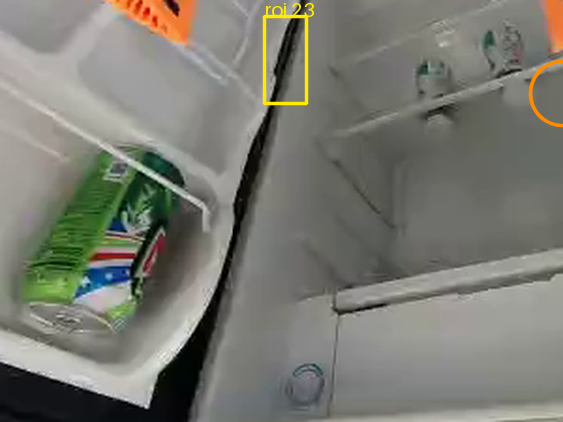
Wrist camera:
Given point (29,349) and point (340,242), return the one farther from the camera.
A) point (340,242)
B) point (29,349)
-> A
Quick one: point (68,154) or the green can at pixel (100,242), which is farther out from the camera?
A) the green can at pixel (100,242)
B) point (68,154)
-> B
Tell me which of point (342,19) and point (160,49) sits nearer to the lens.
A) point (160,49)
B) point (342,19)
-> A
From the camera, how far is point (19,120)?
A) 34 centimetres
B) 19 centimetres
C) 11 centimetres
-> A
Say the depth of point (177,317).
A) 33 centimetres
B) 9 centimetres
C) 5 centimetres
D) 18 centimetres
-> A
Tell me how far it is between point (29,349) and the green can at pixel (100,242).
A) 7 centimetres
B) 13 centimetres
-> A
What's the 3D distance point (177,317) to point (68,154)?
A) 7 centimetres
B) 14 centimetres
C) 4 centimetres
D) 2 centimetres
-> B
